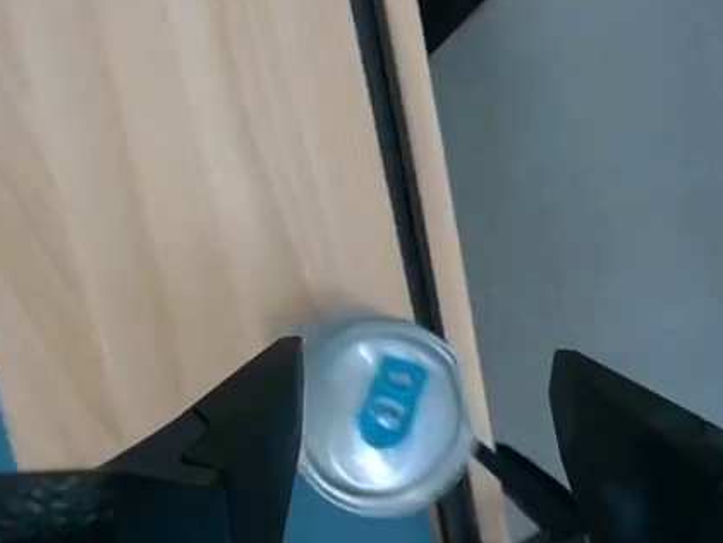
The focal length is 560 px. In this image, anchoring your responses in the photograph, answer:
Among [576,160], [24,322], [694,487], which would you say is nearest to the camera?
[694,487]

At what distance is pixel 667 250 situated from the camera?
4.113 ft

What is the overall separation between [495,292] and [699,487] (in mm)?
1130

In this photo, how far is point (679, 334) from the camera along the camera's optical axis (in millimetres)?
1270

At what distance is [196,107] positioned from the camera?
26.5cm

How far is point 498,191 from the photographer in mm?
1156

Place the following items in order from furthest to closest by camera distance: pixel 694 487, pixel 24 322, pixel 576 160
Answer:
pixel 576 160, pixel 24 322, pixel 694 487

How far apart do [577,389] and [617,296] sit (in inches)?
49.58

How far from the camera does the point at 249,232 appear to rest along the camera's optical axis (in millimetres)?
273

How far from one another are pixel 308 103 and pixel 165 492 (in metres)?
0.248

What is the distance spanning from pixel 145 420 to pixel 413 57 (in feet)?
0.764

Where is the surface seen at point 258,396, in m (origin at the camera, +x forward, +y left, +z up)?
(0.080, 0.015, -0.018)

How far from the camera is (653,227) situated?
1242 mm

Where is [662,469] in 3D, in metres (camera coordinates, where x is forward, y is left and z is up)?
(0.067, -0.038, -0.025)

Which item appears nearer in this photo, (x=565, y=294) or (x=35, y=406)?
(x=35, y=406)

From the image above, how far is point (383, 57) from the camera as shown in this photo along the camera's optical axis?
291mm

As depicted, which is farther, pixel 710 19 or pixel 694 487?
pixel 710 19

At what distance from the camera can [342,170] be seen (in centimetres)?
28.2

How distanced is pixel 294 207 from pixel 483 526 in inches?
8.74

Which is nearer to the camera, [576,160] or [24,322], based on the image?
[24,322]

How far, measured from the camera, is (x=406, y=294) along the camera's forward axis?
0.965 feet

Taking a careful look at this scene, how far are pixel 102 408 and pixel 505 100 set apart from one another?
107.3cm

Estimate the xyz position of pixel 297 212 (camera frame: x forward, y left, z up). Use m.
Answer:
(0.278, 0.031, 0.029)
